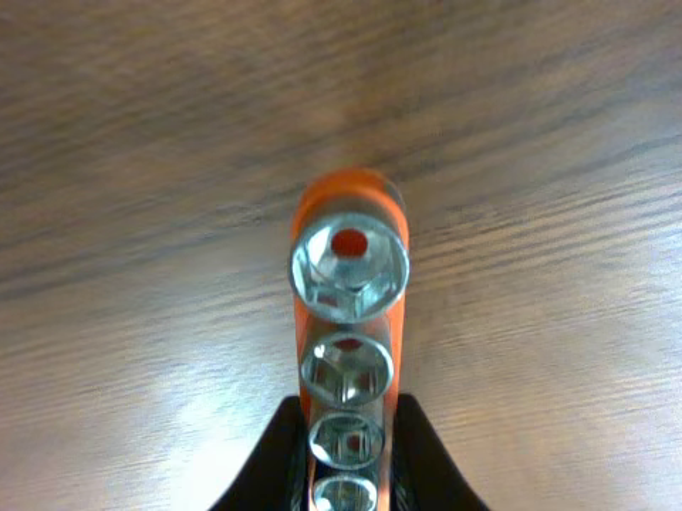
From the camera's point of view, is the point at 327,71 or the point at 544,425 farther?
the point at 544,425

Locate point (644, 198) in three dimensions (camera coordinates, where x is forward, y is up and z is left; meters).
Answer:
(0.092, 0.012, -0.062)

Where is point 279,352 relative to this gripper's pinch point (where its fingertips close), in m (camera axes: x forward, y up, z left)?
(0.020, 0.010, 0.017)

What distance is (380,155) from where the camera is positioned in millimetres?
93

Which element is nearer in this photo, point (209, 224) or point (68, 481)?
point (209, 224)

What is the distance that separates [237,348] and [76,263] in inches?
1.68

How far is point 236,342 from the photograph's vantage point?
0.377ft

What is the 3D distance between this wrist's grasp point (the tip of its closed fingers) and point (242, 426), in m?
0.044

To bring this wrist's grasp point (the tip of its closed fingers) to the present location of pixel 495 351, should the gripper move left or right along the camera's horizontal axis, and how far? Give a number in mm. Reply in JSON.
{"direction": "right", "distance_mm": 36}

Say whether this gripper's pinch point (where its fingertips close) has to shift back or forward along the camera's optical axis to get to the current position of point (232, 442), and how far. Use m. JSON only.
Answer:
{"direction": "forward", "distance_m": 0.034}

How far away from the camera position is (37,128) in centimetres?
9.7

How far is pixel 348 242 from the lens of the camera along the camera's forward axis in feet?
0.232

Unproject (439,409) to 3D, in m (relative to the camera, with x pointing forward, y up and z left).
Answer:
(0.119, -0.040, -0.026)

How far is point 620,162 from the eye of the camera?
90 mm

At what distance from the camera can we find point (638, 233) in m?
0.095

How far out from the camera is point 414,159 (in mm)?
93

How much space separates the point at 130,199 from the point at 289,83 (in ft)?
0.142

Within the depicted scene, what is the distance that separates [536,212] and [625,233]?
2.0 cm

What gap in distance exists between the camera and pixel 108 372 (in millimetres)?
122

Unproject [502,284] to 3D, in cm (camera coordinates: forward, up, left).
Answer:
(10.3, -0.7, -3.6)

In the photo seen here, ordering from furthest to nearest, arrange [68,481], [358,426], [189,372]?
[68,481], [189,372], [358,426]

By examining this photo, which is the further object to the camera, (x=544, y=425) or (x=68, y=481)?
(x=68, y=481)

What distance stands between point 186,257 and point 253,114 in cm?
3.7

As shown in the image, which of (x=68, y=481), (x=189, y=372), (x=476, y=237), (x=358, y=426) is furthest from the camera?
(x=68, y=481)

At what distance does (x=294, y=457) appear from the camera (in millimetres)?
69

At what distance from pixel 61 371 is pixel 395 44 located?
0.379ft
